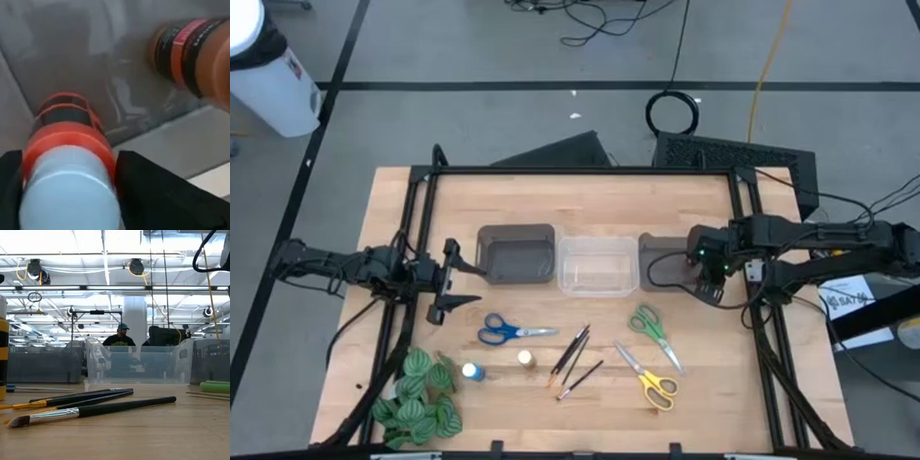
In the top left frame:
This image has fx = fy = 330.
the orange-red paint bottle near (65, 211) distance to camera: 3.1 in.
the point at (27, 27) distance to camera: 6.5 in.
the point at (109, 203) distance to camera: 3.2 in.
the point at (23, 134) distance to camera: 6.9 in.
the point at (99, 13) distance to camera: 6.7 in.
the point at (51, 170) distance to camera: 3.1 in.
